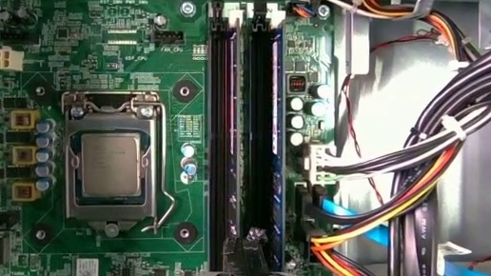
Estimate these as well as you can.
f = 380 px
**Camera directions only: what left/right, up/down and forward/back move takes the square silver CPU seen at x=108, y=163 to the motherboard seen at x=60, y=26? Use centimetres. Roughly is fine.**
Left by 3 centimetres; up by 7 centimetres; forward by 0 centimetres.

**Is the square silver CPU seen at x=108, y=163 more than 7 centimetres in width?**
No.

